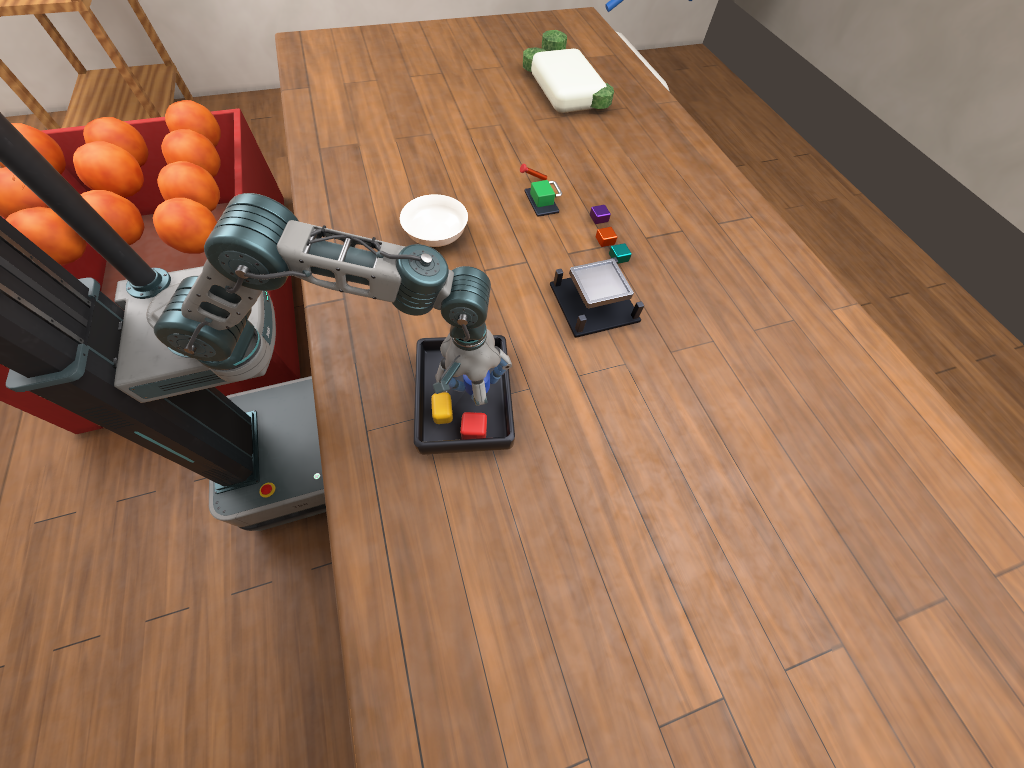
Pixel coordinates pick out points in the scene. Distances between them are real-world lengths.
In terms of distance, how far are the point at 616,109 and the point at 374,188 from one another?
930 millimetres

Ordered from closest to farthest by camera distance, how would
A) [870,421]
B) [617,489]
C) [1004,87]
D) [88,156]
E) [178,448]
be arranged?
[617,489] < [870,421] < [178,448] < [88,156] < [1004,87]

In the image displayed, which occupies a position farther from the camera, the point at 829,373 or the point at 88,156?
the point at 88,156

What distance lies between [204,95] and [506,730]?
3.88 meters

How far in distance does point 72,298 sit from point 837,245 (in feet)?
10.54

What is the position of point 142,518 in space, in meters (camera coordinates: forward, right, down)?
(1.519, -1.337, 0.487)

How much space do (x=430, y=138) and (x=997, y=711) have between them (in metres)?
1.85

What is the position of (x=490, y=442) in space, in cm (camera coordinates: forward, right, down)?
(82.7, -4.2, 11.5)

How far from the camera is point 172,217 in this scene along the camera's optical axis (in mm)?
1338

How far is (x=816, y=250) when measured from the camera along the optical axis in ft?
7.81

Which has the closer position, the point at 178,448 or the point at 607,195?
the point at 178,448

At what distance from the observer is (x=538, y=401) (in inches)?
36.61

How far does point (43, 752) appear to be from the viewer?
1.20 meters

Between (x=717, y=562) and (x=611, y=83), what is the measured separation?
1.70 m

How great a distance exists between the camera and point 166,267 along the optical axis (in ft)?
6.69

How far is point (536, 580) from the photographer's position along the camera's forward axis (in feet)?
2.48

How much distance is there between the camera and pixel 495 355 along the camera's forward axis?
74.3cm

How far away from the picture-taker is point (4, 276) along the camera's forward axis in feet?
2.24

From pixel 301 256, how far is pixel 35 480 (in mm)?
1895

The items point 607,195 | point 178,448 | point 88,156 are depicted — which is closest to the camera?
point 178,448

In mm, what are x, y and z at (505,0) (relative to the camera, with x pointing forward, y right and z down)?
(2885, -45, -2635)

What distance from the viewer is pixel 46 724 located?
123.3 cm
